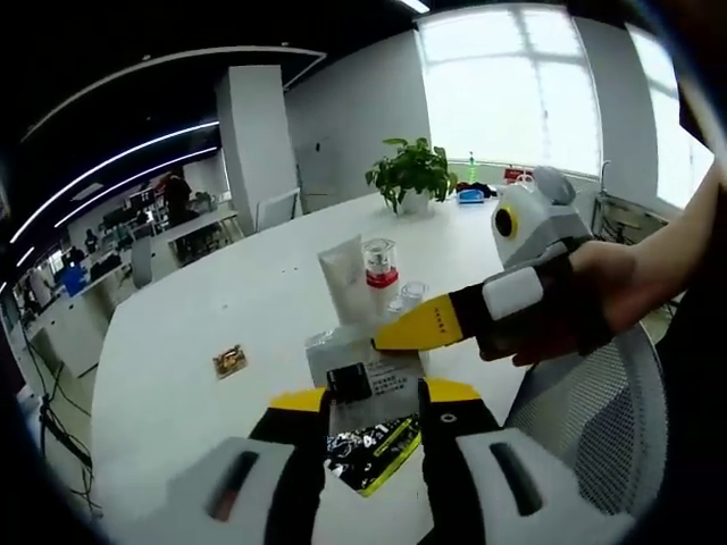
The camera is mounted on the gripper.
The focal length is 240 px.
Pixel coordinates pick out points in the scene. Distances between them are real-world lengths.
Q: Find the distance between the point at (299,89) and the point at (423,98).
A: 2.22 m
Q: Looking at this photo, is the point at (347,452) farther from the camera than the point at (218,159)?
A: No
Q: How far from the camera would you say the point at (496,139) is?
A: 1.79 m
